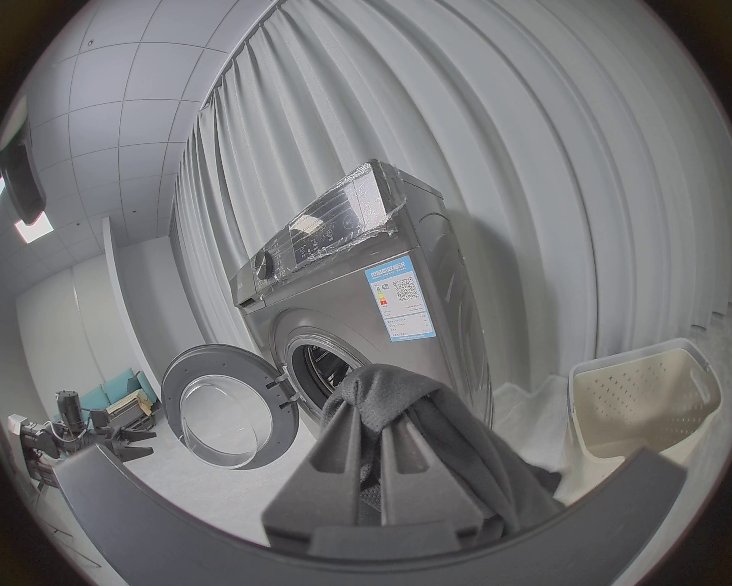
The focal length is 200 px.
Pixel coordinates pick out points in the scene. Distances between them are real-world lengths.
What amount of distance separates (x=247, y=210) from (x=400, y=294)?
4.483 ft

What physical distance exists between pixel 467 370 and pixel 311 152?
3.348ft

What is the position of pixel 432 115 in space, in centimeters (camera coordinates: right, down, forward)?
(23.9, -64.1, 55.4)

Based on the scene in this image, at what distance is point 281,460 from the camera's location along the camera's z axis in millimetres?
747

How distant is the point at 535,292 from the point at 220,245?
1.919 meters

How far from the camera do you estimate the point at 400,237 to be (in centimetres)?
22.8

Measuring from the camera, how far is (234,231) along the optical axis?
1.269m

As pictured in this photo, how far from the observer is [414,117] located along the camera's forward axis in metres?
0.575

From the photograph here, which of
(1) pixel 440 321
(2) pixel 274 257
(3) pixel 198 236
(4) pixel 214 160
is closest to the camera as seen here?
(1) pixel 440 321

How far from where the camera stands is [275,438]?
507 millimetres

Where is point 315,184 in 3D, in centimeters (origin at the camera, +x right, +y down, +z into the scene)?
(-24.3, -50.7, 84.9)

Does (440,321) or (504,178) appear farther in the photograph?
(504,178)

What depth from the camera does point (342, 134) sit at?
0.697 metres

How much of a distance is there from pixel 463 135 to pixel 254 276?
75.6 cm

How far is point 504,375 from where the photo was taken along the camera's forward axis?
2.350 ft

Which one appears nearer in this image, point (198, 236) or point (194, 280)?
point (198, 236)

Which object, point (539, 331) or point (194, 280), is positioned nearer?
point (539, 331)

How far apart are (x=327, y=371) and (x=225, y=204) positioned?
4.774ft

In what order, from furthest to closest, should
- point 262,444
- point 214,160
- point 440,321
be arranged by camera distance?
point 214,160, point 262,444, point 440,321

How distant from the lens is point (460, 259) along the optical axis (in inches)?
18.92

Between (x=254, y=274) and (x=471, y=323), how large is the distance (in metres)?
0.508

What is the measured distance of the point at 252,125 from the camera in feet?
3.024

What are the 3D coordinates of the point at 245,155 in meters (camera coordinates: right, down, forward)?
(-0.804, -0.897, 1.020)
